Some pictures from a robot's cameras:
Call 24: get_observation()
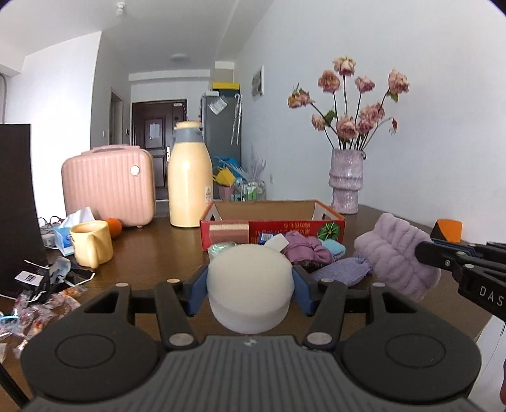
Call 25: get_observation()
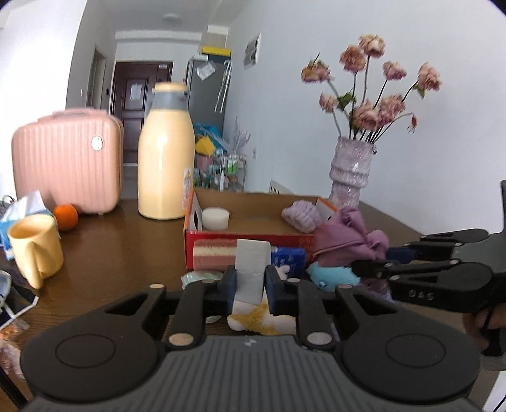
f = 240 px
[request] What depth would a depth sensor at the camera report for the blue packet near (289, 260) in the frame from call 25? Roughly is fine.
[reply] 0.35 meters
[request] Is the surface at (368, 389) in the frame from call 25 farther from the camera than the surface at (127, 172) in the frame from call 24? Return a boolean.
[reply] False
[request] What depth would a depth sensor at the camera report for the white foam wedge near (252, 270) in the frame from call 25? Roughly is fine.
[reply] 0.13 meters
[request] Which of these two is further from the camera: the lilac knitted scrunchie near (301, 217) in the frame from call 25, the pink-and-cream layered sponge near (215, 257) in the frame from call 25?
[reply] The lilac knitted scrunchie
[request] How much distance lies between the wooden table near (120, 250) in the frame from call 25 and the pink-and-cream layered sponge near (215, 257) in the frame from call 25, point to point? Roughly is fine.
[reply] 0.23 meters
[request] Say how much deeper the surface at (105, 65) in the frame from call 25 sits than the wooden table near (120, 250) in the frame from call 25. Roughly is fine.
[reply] 2.49 meters
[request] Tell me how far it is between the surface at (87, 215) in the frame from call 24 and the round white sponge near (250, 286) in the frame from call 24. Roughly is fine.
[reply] 0.60 meters
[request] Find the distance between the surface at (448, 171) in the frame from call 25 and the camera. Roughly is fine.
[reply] 0.55 meters
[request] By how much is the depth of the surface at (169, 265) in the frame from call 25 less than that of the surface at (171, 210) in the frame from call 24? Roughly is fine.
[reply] 0.33 meters
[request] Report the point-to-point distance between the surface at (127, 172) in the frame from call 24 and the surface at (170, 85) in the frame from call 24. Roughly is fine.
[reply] 4.63 meters
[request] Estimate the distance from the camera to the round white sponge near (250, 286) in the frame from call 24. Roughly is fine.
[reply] 0.12 meters
